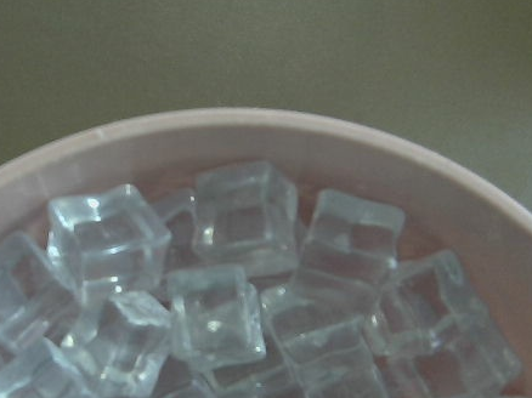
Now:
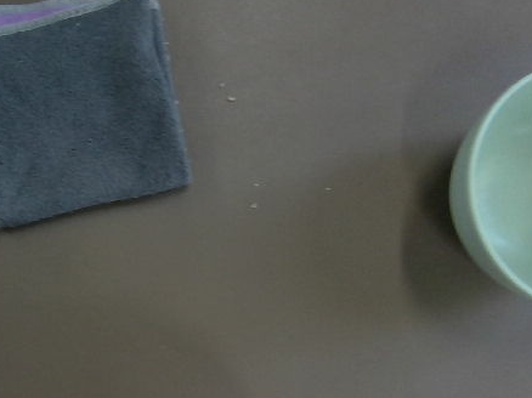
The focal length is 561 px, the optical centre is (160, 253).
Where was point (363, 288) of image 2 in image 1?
out of view
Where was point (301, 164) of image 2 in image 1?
out of view
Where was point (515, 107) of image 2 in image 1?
out of view
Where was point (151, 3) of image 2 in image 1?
out of view
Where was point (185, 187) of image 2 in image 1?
out of view
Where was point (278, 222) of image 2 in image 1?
out of view
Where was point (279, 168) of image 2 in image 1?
out of view
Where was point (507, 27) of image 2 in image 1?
out of view
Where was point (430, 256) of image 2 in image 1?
out of view
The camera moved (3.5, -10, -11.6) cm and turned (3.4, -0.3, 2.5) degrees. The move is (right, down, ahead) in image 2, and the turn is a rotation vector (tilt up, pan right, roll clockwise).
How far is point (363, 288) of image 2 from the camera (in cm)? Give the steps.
Match in image 1: out of view, so can't triangulate
Depth by eye ≈ 34.5 cm
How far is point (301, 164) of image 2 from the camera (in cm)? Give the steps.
Match in image 1: out of view, so can't triangulate
Depth by eye ≈ 34.7 cm
